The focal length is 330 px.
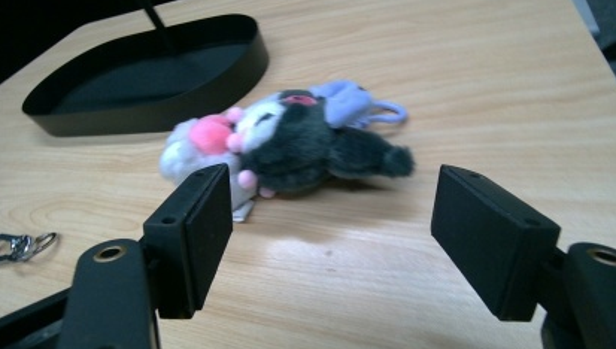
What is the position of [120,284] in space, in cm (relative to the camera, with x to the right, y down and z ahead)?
(-3.3, 1.9, 5.6)

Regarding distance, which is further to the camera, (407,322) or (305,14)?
(305,14)

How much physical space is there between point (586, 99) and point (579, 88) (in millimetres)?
10

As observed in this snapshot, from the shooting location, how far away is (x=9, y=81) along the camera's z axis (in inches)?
22.01

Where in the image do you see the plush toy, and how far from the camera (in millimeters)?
(294, 140), 164 millimeters

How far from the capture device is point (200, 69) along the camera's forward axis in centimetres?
34.9

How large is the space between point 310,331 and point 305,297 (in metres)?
0.02

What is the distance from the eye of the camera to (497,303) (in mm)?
74

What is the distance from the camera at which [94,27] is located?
2.109 ft

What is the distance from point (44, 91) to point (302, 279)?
41.8 cm

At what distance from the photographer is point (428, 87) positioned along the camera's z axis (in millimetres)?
223

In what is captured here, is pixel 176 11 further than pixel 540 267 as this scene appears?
Yes

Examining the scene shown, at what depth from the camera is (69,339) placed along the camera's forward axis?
0.148ft

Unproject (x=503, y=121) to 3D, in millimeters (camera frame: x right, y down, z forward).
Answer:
(112, -30, 185)

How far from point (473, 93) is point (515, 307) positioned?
168 millimetres

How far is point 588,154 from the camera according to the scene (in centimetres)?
15.7

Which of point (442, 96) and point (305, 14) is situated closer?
point (442, 96)

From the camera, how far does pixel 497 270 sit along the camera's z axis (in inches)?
2.92
